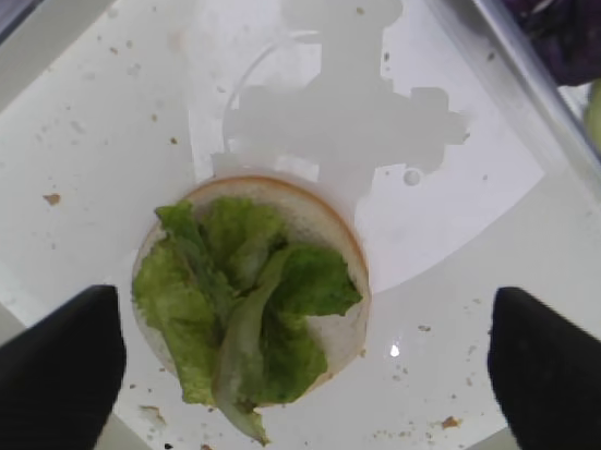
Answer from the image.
Compute the left/right, up/down and forward/back components of the move to the tray at <87, 154>, in the hand frame.
(1) 8.5 cm to the left, 0.7 cm up, 9.9 cm forward (2) 8.5 cm to the right, 0.7 cm up, 9.9 cm forward
1
The lettuce at <244, 301>: nearer than 7.2 cm to the end effector's fingertips?
(1) Yes (2) No
1
